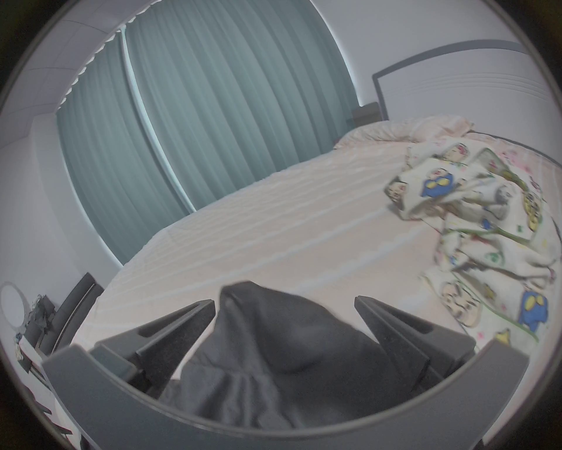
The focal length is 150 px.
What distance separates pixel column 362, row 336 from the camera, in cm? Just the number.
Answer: 10
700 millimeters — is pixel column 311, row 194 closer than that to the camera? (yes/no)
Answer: yes
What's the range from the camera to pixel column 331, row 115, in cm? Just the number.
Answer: 114
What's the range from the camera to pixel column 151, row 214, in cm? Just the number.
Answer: 128
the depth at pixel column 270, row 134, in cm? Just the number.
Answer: 112
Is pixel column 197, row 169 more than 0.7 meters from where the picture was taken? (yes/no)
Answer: yes
